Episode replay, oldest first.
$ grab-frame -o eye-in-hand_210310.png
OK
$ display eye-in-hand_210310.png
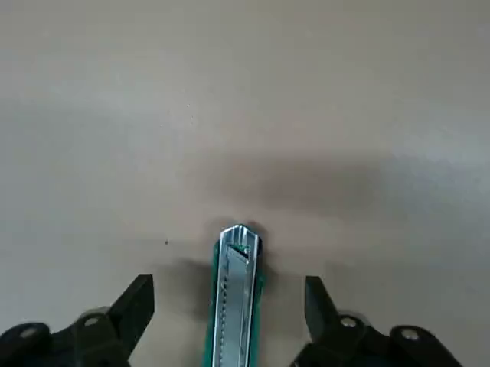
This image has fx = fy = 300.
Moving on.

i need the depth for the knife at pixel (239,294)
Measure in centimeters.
16.5 centimetres

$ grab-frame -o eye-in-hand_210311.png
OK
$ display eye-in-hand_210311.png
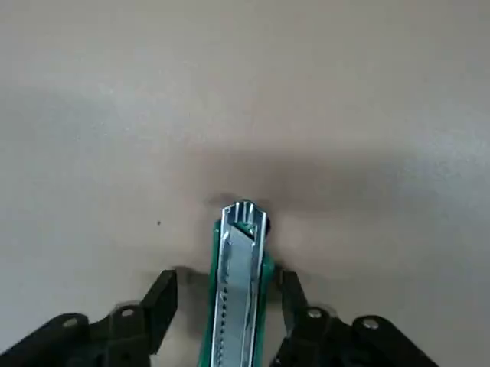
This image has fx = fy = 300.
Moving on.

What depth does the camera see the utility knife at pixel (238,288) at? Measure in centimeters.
14.1 centimetres

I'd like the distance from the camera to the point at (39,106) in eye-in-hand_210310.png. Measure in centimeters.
17.5 centimetres

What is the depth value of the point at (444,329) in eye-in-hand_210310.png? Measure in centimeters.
17.4 centimetres

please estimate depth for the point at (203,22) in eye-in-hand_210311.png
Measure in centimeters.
14.2 centimetres

